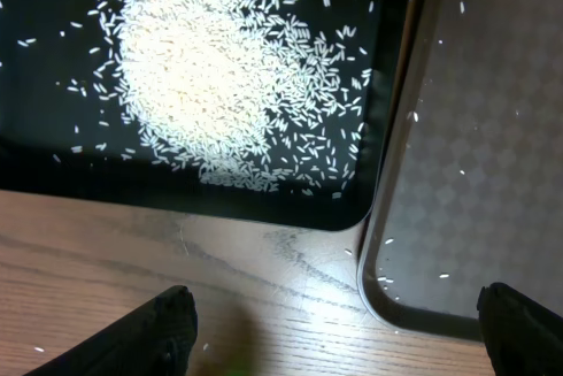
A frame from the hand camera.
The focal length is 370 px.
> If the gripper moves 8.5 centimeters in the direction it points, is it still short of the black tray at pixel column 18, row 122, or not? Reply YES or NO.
YES
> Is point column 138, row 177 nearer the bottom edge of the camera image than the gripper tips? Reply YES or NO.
NO.
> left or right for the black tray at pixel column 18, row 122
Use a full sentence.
With the gripper as reference, the black tray at pixel column 18, row 122 sits to the left.
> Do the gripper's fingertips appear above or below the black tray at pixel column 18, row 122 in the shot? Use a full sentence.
The gripper's fingertips appear below the black tray at pixel column 18, row 122 in the shot.
